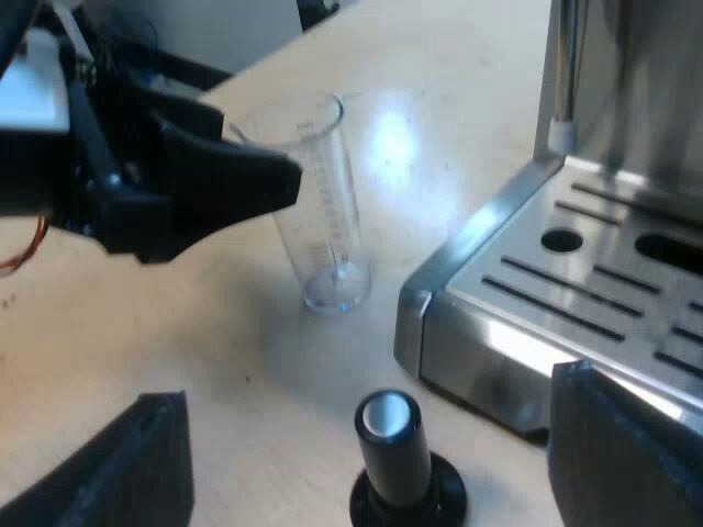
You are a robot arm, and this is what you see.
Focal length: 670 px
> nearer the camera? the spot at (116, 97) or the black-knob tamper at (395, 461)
The black-knob tamper at (395, 461).
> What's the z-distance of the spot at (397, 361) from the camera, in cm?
Approximately 33.0 cm.
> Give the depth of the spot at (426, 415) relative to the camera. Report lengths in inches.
Approximately 12.7 in.
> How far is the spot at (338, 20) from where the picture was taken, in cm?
Approximately 68.7 cm.
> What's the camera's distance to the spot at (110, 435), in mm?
Approximately 91 mm.
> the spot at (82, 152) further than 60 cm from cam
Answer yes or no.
No.
